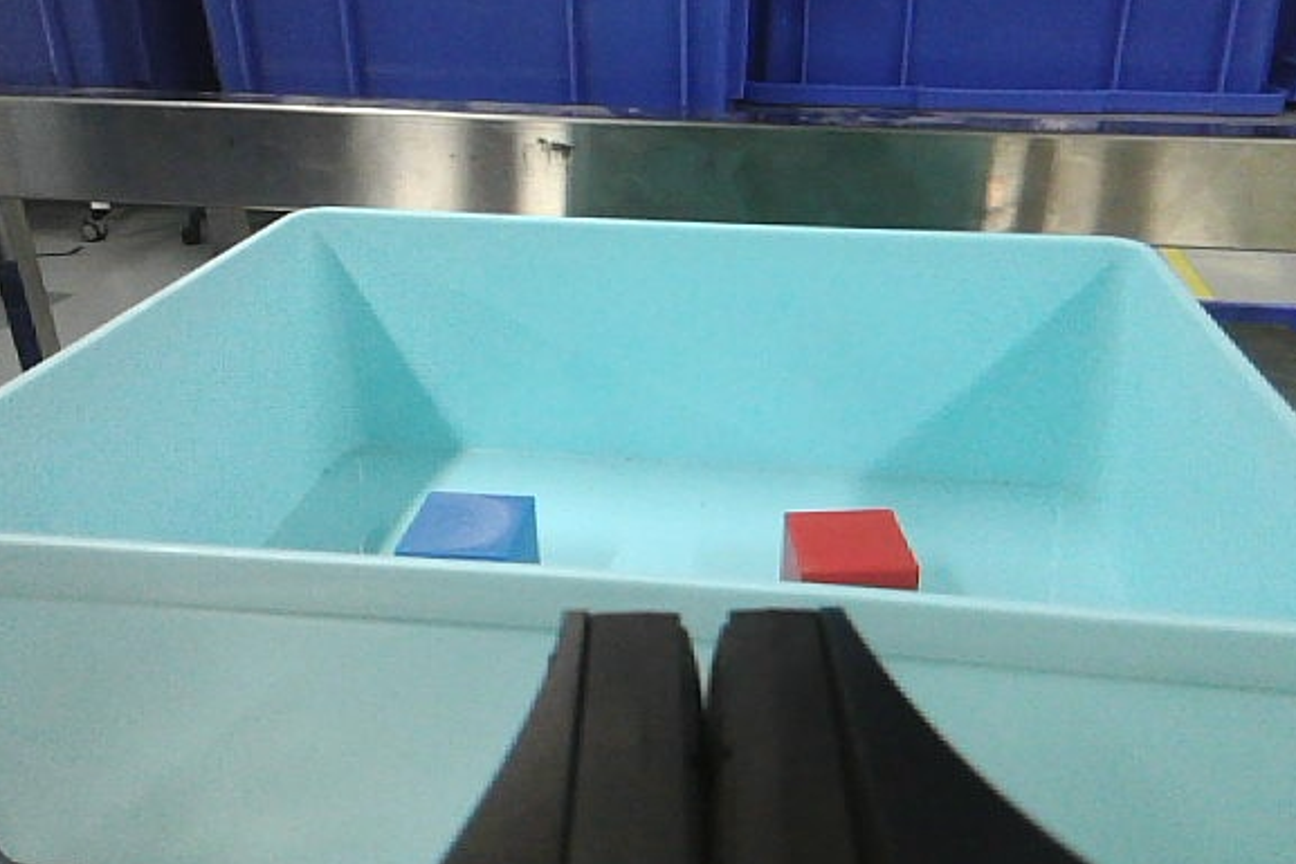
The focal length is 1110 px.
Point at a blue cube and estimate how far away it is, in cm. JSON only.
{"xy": [466, 526], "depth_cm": 32.8}
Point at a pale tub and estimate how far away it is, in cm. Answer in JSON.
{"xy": [207, 714], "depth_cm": 24.0}
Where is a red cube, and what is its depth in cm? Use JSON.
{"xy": [847, 548], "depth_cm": 32.2}
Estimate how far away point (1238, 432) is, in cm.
28.5
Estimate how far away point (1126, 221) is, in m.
0.559
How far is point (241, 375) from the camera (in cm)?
37.4
